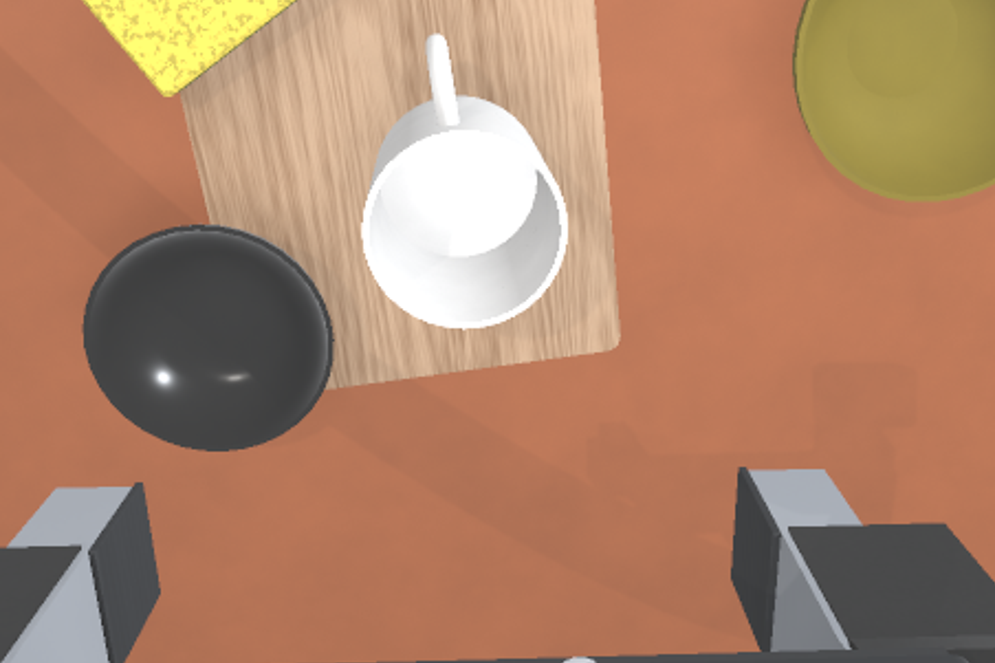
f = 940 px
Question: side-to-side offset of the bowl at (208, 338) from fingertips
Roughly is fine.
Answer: Left 15 cm

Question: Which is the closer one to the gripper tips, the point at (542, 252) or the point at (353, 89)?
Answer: The point at (542, 252)

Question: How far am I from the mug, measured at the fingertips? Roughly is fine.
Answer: 38 cm

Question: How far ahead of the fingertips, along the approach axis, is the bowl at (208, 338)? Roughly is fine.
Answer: 37 cm

